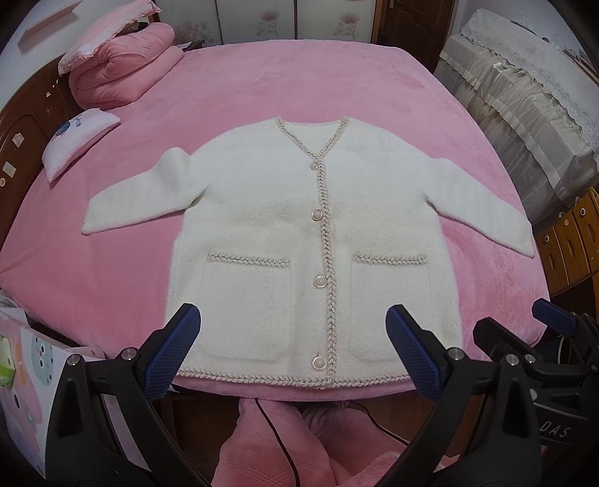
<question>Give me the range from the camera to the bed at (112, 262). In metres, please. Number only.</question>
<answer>0.445</answer>
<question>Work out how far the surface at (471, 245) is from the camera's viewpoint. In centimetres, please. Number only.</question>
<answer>47.7</answer>
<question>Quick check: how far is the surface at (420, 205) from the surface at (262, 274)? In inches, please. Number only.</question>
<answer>16.8</answer>
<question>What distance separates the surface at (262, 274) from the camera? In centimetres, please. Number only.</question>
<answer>44.0</answer>
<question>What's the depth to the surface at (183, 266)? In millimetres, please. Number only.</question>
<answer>440</answer>
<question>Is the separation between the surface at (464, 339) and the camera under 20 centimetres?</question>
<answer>nope</answer>
